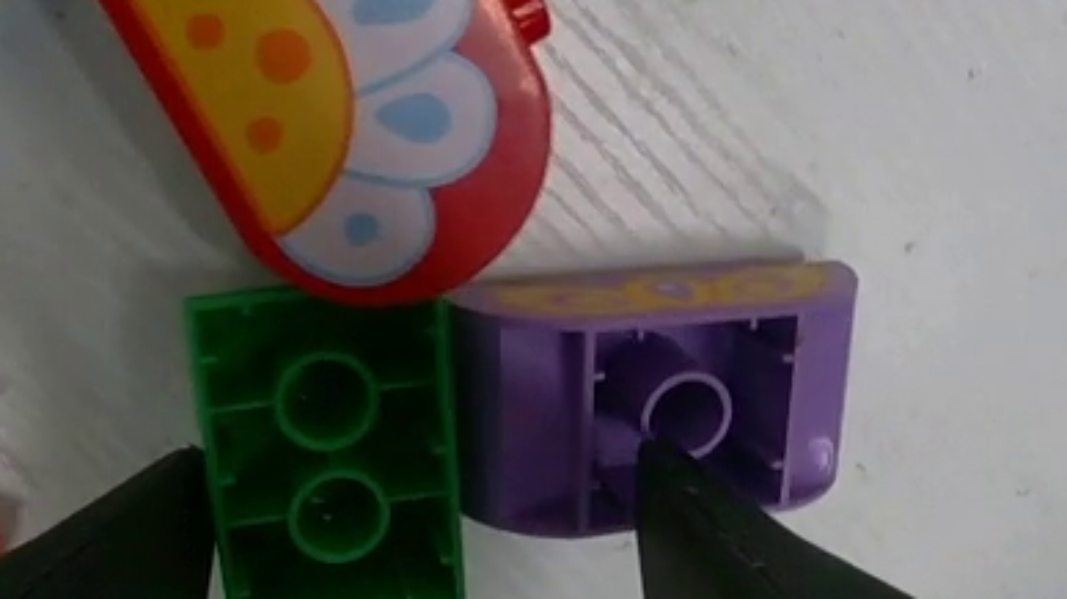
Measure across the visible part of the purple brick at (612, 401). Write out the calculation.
Real span ≈ 5.5 cm
Edges: (459, 413), (846, 385)
Span in the image = √((846 − 459)² + (413 − 385)²) = 388 px
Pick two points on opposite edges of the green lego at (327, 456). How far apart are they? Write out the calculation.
Real span ≈ 3.1 cm
Edges: (208, 472), (453, 441)
Span in the image = √((453 − 208)² + (472 − 441)²) = 247 px
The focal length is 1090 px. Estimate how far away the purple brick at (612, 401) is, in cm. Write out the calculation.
Distance = focal length × real span ÷ span in the image = 1090 × 5.5 ÷ 388 = 15.5 cm
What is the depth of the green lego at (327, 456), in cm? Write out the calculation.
Distance = focal length × real span ÷ span in the image = 1090 × 3.1 ÷ 247 = 13.7 cm
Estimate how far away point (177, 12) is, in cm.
11.2
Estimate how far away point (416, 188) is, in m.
0.122
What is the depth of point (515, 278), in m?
0.161
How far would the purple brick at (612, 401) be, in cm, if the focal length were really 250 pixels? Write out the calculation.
Distance = focal length × real span ÷ span in the image = 250 × 5.5 ÷ 388 = 3.5 cm
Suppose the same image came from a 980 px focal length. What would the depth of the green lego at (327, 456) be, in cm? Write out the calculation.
Distance = focal length × real span ÷ span in the image = 980 × 3.1 ÷ 247 = 12.3 cm
